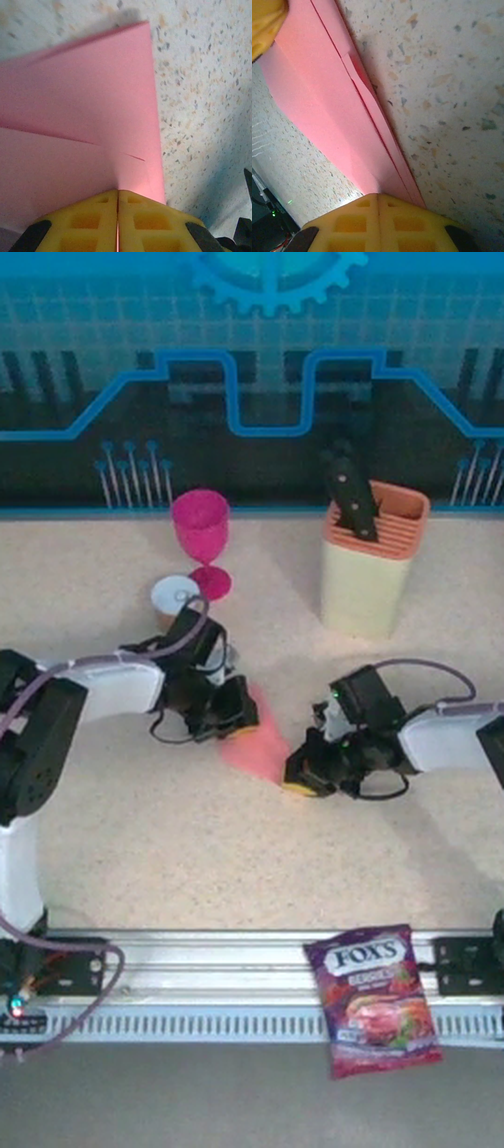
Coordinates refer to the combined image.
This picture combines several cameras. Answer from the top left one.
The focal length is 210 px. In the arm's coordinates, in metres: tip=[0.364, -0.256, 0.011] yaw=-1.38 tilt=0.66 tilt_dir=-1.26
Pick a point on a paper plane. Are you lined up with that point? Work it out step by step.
Paper plane: at (77, 115)
Going straight down, the gripper lands at: (116, 200)
Error right in the picture ≈ -0.018 m
Error up in the picture ≈ 0.046 m
Picture right, in the arm's axes = (cos(yaw), sin(yaw)) = (cos(-1.38), sin(-1.38)) = (0.190, -0.982)
Picture up, in the arm's axes = (-sin(yaw), cos(yaw)) = (0.982, 0.190)
Move = error right × picture right + error up × picture up = -0.018 × (0.190, -0.982) + 0.046 × (0.982, 0.190) = (0.042, 0.026) m
Goal = tip + move = (0.364, -0.256) + (0.042, 0.026) = (0.406, -0.230) m
Length of the move = √(0.042² + 0.026²) = 0.049 m
Lined up (within 0.02 m)? 0.049 ≥ 0.02, so no
